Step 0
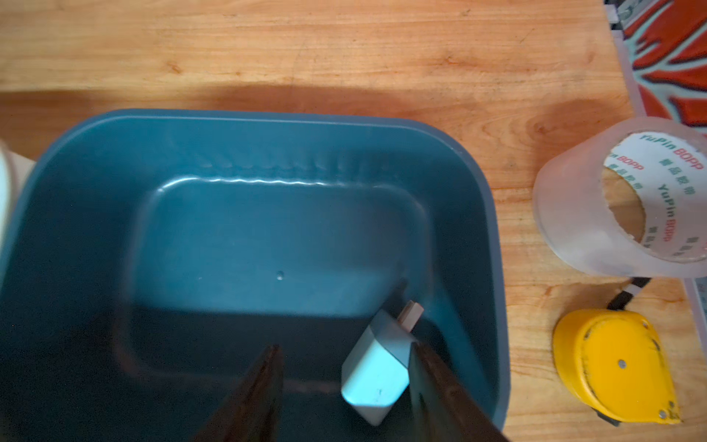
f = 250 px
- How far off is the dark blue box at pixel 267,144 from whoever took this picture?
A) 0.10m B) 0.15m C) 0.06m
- B)
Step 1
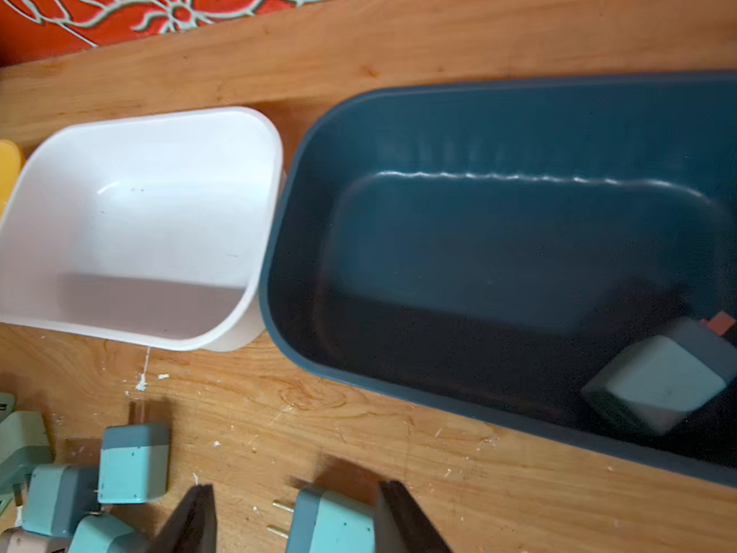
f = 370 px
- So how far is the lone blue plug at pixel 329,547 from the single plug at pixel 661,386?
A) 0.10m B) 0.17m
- B)
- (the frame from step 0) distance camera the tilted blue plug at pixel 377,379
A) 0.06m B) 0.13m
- B)
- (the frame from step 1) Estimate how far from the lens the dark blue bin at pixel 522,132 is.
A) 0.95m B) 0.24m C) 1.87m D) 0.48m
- B)
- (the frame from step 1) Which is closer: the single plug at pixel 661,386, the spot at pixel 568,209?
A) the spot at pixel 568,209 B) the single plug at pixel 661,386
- B)
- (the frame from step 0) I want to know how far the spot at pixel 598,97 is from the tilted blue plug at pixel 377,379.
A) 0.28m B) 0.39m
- A)
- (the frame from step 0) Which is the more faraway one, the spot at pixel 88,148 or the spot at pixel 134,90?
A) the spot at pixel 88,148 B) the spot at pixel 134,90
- B)
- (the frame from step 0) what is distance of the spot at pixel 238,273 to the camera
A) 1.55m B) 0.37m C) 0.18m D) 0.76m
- C)
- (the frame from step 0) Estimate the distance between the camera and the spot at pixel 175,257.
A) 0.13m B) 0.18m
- B)
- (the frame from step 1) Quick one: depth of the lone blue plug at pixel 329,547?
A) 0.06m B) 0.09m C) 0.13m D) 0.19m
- D)
